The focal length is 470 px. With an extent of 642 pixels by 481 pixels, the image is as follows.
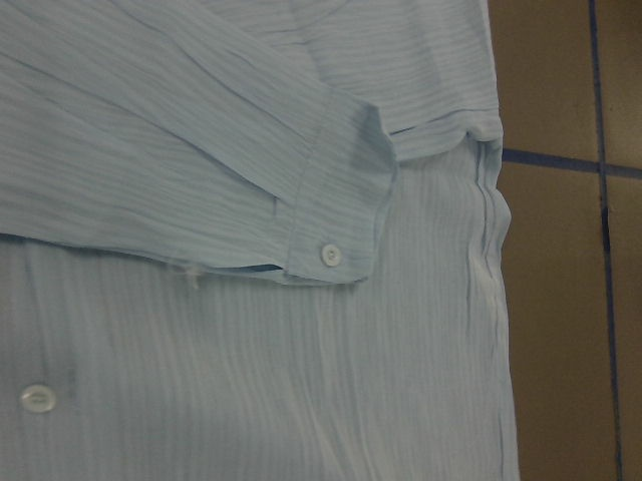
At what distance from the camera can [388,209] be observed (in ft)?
0.942

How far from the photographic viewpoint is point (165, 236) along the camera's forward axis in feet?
0.710

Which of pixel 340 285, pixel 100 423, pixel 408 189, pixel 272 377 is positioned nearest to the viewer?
pixel 100 423

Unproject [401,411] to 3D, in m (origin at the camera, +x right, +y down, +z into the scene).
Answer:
(0.049, 0.102, 0.284)

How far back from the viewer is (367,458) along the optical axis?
26.9 centimetres

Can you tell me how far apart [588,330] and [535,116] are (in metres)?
0.185

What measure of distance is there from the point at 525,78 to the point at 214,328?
1.007ft

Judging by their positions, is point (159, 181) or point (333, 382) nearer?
point (159, 181)

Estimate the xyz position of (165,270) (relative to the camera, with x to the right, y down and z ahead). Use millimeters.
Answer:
(-72, 12, 216)

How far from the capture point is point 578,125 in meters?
0.401

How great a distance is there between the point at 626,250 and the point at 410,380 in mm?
279

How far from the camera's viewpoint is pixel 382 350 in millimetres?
280

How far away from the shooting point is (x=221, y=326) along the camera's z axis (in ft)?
0.749

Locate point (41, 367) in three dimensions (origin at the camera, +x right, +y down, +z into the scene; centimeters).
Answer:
(-11.4, 5.1, 19.0)

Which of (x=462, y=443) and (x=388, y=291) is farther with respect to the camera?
(x=462, y=443)

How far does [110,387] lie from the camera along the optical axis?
0.664ft

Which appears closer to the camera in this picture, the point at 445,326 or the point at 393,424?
the point at 393,424

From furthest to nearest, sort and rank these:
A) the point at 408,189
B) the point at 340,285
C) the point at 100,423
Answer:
the point at 408,189 → the point at 340,285 → the point at 100,423

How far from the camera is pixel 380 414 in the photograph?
0.276 meters

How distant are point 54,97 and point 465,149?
0.811ft

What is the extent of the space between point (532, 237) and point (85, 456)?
32.4 cm

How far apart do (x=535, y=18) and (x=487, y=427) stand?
32.0cm

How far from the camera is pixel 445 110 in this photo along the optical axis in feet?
1.019
